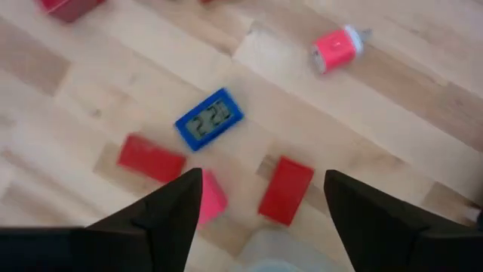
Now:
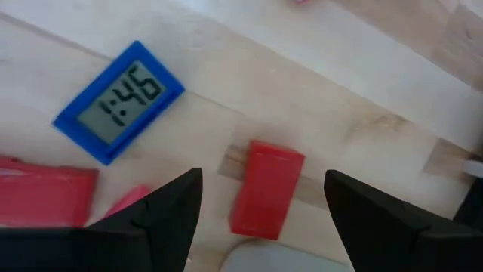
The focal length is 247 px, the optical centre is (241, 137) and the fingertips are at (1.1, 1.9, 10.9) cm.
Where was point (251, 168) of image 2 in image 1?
[276, 171]
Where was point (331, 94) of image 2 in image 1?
[342, 133]
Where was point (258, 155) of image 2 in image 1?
[283, 165]
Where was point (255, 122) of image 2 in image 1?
[285, 144]
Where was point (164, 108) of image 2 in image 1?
[230, 125]
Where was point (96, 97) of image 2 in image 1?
[197, 114]
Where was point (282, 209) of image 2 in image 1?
[295, 204]
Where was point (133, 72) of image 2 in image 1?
[218, 104]
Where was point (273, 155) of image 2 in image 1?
[293, 166]
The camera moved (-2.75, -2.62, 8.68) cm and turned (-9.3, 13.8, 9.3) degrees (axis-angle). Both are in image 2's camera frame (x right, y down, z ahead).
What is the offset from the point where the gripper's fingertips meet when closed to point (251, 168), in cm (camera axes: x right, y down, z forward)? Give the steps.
In image 1: (276, 171)
Lens distortion: small
Without the rotation = (276, 171) rotated by (9.3, -13.8, -9.3) degrees = (218, 129)
Parallax in y = 129 - 168 = -39 px
Pixels from centre = 129 - 137 = -8 px
Depth = (focal length * move down - pixels from centre * move ahead) / parallax = (247 * (-2.62) - (-8) * 8.68) / (-39) = (-647.14 - (-69.44)) / (-39) = -577.7 / (-39) = 14.8 cm
Right of the camera = (x - centre x) * depth / focal length = (251 - 241) * 14.8 / 247 = 0.6 cm
Down from the camera = (y - centre y) * depth / focal length = (168 - 137) * 14.8 / 247 = 1.9 cm
From the fingertips = (right, down, depth) - fingertips = (0.6, 1.9, 14.8) - (1.1, 1.9, 10.9) = (-0.5, 0.0, 3.9) cm
Between the fingers? no
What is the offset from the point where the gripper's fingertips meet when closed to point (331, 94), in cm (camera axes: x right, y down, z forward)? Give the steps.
In image 1: (342, 133)
Lens distortion: small
Without the rotation = (342, 133) rotated by (9.3, -13.8, -9.3) degrees = (274, 83)
Parallax in x = 274 - 331 = -57 px
Pixels from centre = 274 - 241 = 33 px
Depth = (focal length * move right - pixels from centre * move ahead) / parallax = (247 * (-2.75) - 33 * 8.68) / (-57) = (-679.25 - 286.44) / (-57) = -965.69 / (-57) = 16.9 cm
Right of the camera = (x - centre x) * depth / focal length = (331 - 241) * 16.9 / 247 = 6.2 cm
Down from the camera = (y - centre y) * depth / focal length = (94 - 137) * 16.9 / 247 = -2.9 cm
From the fingertips = (right, down, depth) - fingertips = (6.2, -2.9, 16.9) - (1.1, 1.9, 10.9) = (5.1, -4.8, 6.0) cm
Between the fingers? no
